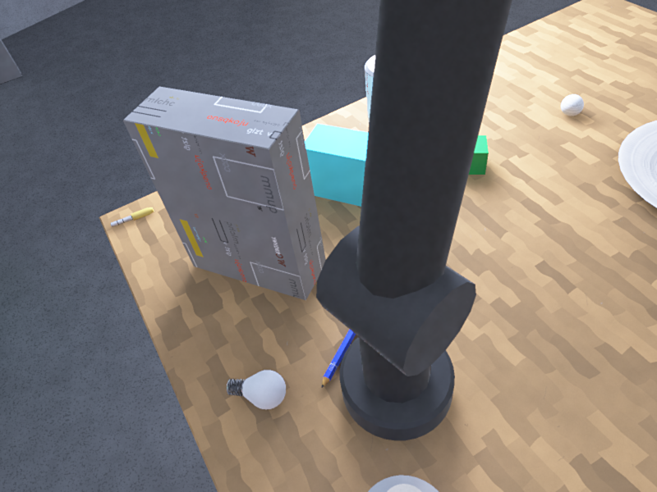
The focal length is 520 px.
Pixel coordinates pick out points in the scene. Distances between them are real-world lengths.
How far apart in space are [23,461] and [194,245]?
90.3 cm

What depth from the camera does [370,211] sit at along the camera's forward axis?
1.057 ft

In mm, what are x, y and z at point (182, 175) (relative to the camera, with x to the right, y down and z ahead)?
(-143, -69, 509)

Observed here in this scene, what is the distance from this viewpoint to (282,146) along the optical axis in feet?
1.48

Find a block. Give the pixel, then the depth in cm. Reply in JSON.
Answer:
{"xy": [337, 162], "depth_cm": 64.2}

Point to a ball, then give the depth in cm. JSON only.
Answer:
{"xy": [572, 105], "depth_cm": 73.8}

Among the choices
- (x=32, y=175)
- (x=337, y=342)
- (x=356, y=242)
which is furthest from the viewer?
(x=32, y=175)

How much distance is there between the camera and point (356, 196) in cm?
67.3

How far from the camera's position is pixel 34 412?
1235mm

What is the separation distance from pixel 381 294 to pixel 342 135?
1.144 feet

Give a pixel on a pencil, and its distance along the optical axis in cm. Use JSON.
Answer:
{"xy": [337, 357], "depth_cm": 53.2}

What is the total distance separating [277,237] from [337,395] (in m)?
0.17

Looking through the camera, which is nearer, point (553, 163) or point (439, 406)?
point (439, 406)

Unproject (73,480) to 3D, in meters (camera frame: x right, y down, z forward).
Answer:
(-0.551, 0.506, 1.118)

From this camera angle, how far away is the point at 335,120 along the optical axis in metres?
0.82

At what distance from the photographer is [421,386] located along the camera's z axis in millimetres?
459

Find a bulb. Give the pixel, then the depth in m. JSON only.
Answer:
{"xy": [259, 389], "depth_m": 0.489}

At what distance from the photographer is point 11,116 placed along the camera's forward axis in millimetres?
2135

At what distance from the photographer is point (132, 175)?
1790 mm

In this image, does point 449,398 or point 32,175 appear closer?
point 449,398

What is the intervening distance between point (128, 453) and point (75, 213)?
0.88m
